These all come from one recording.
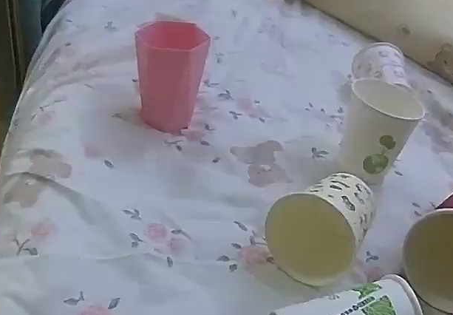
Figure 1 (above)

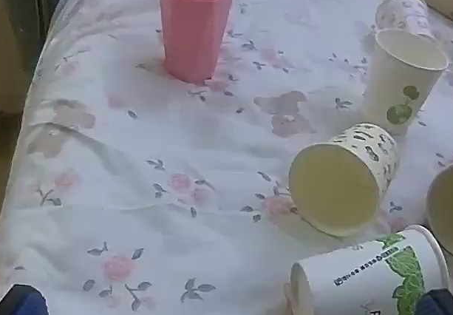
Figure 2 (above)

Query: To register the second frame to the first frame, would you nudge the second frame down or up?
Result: down
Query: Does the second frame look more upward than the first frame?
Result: no
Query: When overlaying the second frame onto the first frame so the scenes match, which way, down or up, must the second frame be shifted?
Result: down
